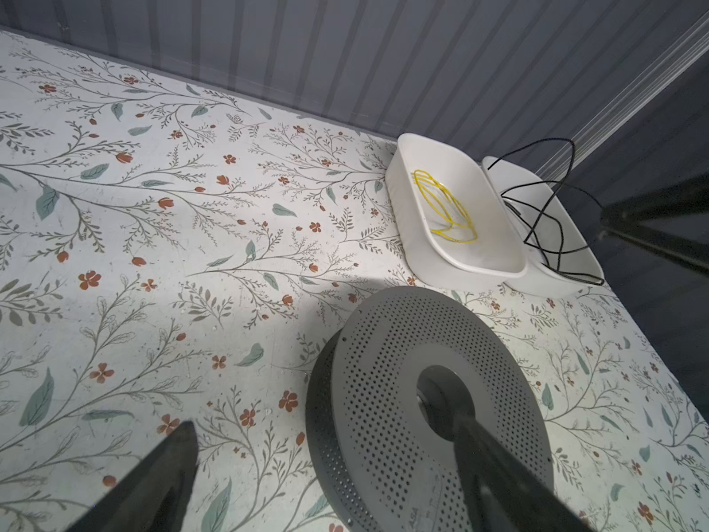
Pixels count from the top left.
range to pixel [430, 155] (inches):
20.4
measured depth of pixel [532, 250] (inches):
22.4
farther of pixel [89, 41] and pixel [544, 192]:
pixel [544, 192]
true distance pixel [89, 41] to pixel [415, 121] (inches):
21.9
